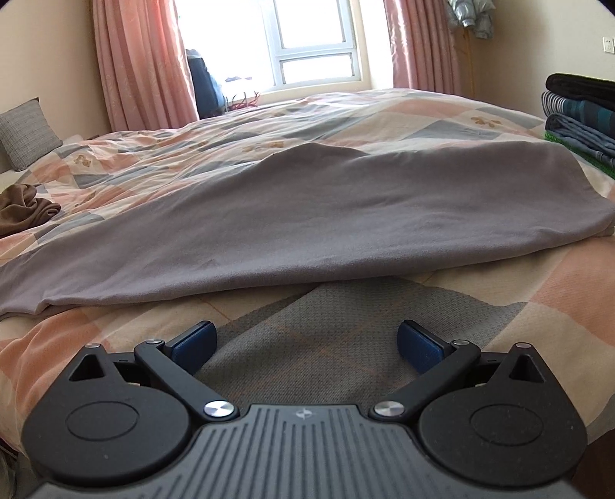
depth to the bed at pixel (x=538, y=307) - 11.3cm
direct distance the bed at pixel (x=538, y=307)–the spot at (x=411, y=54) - 202.9cm
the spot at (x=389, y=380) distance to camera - 11.5cm
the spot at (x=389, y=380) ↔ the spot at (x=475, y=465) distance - 8.2cm
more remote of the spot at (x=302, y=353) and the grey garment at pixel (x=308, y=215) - The grey garment at pixel (x=308, y=215)
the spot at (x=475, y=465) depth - 3.5cm
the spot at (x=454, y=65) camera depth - 147.1cm
